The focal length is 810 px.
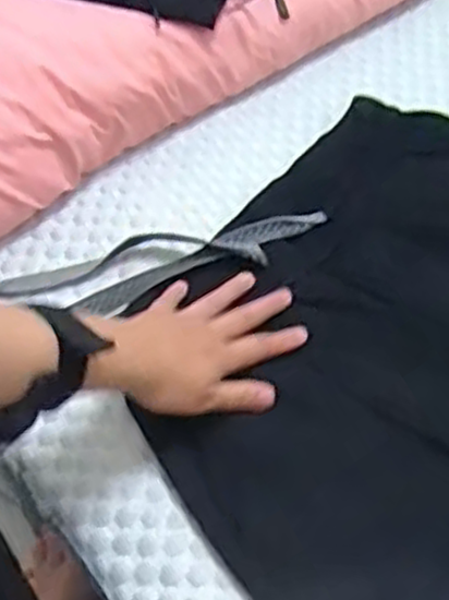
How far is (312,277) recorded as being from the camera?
627mm

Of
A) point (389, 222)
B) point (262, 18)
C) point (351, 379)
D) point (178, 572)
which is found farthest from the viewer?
point (262, 18)

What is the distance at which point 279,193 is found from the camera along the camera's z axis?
27.21 inches

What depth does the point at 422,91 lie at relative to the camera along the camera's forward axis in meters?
0.789

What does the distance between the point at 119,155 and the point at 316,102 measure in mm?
198

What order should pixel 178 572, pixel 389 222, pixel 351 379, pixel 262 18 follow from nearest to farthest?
pixel 178 572 < pixel 351 379 < pixel 389 222 < pixel 262 18

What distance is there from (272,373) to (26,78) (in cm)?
32.6

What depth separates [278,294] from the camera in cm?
61.8

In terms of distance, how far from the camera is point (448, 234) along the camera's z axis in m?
0.619

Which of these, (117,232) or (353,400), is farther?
(117,232)

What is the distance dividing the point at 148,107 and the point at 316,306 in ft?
0.820

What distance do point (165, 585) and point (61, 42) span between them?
1.486ft

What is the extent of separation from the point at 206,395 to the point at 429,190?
263 millimetres

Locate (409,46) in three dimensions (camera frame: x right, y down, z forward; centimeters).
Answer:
(19.5, -26.7, 83.6)

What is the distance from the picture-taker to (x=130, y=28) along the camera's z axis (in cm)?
71.2

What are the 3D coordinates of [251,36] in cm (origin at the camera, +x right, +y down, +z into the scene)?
(2.6, -25.4, 76.6)

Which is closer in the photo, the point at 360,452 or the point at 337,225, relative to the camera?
the point at 360,452

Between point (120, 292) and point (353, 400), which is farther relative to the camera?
point (120, 292)

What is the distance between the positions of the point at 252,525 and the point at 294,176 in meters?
0.310

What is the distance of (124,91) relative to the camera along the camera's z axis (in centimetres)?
68.8

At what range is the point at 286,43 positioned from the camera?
0.790 m

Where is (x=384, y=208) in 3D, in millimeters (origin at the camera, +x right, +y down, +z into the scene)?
(130, -74, 650)

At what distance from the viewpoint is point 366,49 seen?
0.834 meters
